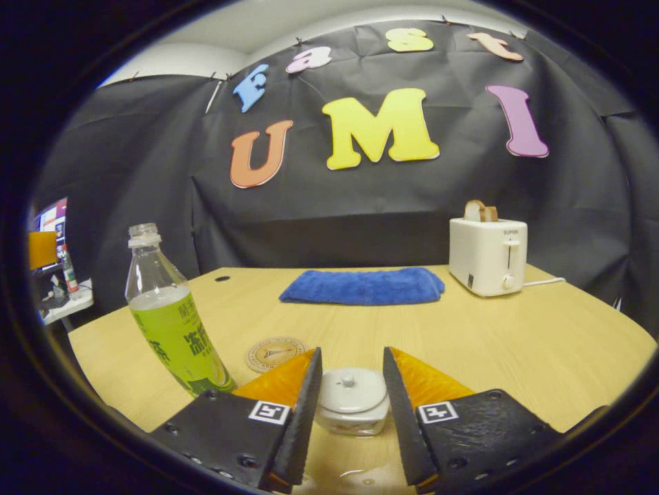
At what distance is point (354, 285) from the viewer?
1.670 ft

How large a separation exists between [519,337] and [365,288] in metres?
0.337

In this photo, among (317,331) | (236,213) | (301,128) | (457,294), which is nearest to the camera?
(317,331)

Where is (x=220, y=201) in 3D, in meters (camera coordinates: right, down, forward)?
(-0.473, -0.235, 0.881)

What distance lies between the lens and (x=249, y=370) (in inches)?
9.11

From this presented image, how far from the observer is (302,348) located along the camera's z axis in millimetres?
277

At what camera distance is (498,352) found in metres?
0.193

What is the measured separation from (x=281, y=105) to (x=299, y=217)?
1.778 feet

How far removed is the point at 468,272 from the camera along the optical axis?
404 millimetres

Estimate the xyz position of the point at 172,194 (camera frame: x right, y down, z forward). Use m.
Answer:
(-0.723, -0.291, 0.828)

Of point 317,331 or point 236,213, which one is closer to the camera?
point 317,331

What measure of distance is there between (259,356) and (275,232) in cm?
60.1

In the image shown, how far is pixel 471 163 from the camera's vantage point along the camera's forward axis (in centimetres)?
50.3

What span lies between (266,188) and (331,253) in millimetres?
358

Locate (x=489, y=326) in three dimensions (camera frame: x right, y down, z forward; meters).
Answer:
(0.237, 0.129, 0.254)

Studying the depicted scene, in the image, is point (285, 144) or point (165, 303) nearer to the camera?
point (165, 303)

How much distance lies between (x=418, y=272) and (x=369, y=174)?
36.1 cm

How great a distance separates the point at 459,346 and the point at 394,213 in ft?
1.586

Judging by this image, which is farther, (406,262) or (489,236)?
(406,262)

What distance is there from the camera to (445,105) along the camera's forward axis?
491mm

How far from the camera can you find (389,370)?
0.389ft

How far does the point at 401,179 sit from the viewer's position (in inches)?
24.08

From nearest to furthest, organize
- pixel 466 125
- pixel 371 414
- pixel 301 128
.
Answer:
pixel 371 414
pixel 466 125
pixel 301 128
